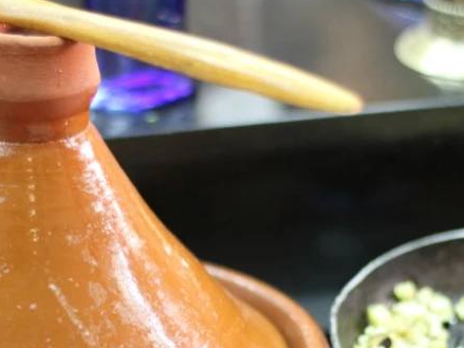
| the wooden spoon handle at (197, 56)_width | 17 mm |
